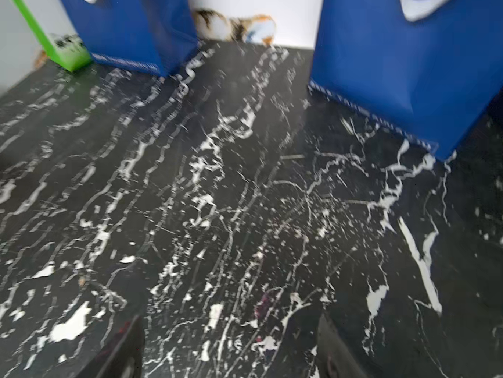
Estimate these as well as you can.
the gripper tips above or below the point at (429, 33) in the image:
Below.
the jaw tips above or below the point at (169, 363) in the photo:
Above.
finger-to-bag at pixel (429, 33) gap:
28 centimetres.
